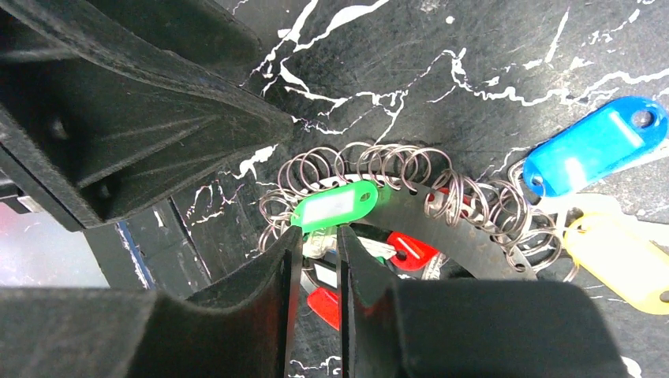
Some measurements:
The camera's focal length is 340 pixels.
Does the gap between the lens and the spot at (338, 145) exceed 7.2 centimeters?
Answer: yes
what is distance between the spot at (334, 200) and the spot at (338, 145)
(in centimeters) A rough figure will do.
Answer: 3 centimeters
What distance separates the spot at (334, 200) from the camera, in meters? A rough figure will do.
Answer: 0.17 meters
